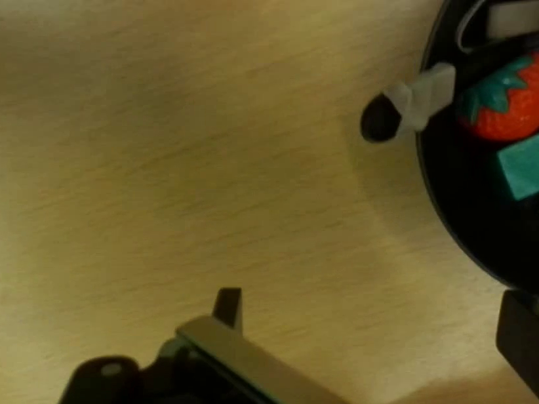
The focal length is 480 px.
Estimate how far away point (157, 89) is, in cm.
25.7
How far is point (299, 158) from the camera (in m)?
0.262
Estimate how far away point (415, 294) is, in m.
0.280
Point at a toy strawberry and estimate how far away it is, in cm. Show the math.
Position in the image: (505, 107)
Edges: (495, 72), (530, 135)
Span in the image = √((530 - 495)² + (135 - 72)²) = 72 px
Real span ≈ 3.3 cm
Distance = focal length × real span / span in the image = 480 × 3.3 / 72 = 22.0 cm
